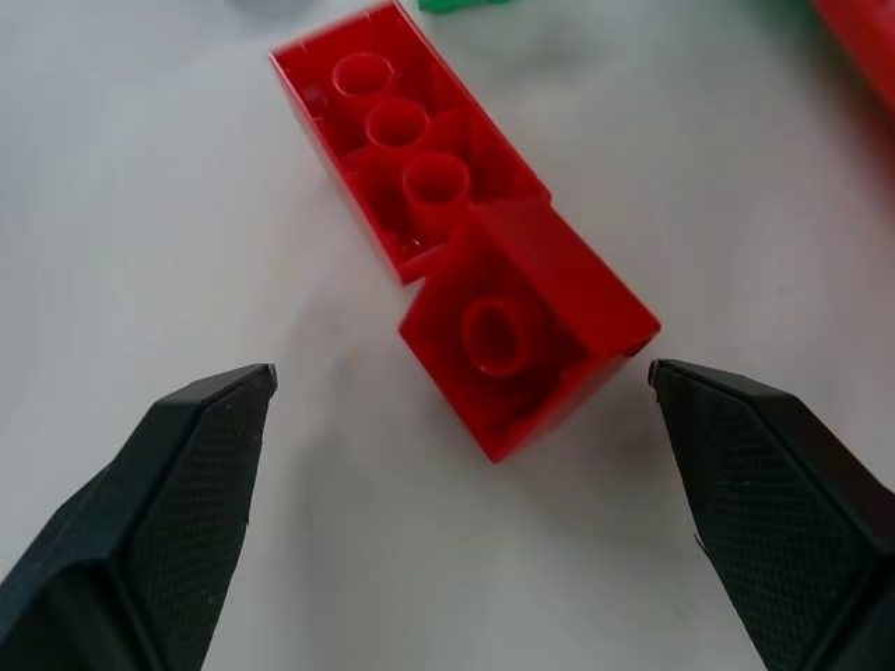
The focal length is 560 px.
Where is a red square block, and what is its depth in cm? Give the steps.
Pixel: (520, 322)
Edges: (436, 382), (589, 248)
Apparent span = sqrt((589 - 436)^2 + (382 - 248)^2) = 203 px
Actual span ≈ 3.6 cm
Distance = focal length * actual span / apparent span = 560 * 3.6 / 203 = 9.9 cm
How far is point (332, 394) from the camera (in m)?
0.119
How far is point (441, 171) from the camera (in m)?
0.105
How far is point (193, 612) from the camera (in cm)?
6.8
